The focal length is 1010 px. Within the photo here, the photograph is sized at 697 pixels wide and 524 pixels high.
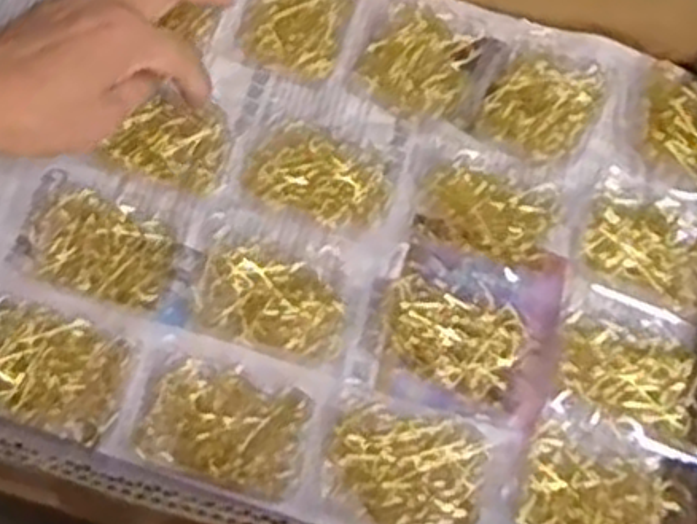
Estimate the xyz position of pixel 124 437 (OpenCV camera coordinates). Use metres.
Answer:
(-0.099, 0.077, 0.446)

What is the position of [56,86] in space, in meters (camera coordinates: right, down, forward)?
(-0.125, -0.075, 0.420)

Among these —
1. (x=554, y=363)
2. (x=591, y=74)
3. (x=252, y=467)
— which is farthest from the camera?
(x=591, y=74)

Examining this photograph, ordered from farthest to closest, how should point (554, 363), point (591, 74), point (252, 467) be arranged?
point (591, 74) → point (554, 363) → point (252, 467)

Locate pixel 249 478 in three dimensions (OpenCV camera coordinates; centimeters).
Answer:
(-4.4, 9.3, 44.9)

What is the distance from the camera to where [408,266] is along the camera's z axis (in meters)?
0.506

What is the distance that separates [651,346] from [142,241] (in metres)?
0.242

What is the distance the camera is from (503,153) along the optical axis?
0.546 metres

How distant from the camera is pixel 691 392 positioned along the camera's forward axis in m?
0.511

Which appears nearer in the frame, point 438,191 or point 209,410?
point 209,410

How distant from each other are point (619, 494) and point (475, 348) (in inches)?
3.32

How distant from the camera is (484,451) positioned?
480 millimetres

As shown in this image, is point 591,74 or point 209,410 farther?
point 591,74

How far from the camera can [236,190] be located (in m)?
0.503

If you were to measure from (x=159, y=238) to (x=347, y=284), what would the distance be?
3.67 inches

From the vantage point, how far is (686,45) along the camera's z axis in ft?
1.907

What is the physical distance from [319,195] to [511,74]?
130 mm

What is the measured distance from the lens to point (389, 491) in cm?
46.1

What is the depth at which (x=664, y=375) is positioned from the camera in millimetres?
510

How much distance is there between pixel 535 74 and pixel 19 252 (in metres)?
0.286

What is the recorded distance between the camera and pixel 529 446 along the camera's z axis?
0.487 m

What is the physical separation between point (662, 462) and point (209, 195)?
0.236 m
